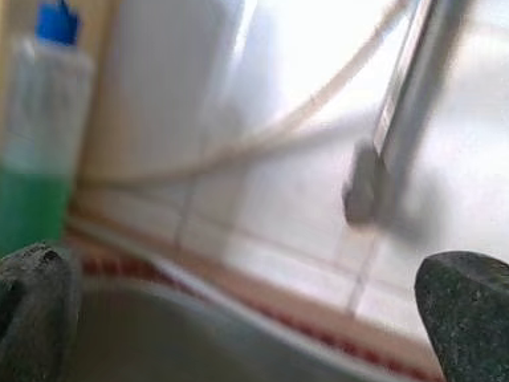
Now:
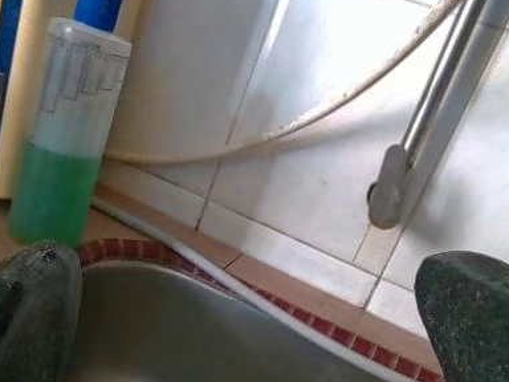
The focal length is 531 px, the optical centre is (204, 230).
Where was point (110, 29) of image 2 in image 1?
[72, 47]
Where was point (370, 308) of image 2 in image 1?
[357, 310]
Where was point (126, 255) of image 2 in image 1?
[106, 273]
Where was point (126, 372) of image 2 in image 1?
out of view
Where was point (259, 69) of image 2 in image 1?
[226, 81]
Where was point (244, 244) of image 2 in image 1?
[224, 256]
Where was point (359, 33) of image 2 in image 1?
[322, 39]
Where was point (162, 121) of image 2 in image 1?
[134, 139]
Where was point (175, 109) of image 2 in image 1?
[146, 126]
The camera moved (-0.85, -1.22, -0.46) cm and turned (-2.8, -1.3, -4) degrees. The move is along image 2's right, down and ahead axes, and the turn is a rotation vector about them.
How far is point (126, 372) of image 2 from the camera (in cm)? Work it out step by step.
In image 1: out of view, so can't triangulate
Depth by eye ≈ 49.7 cm
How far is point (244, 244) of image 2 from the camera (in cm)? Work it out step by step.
In image 1: (224, 256)
Lens distortion: small
Without the rotation = (224, 256) rotated by (2.8, 1.3, 4) degrees = (235, 232)
Disparity in y = 232 − 244 = -12 px
Pixels from centre = 232 − 230 = 2 px
Depth = (focal length × move down − pixels from centre × move ahead) / disparity = (531 × (-1.22) − 2 × (-0.46)) / (-12) = (-647.82 − (-0.92)) / (-12) = -646.9 / (-12) = 53.9 cm
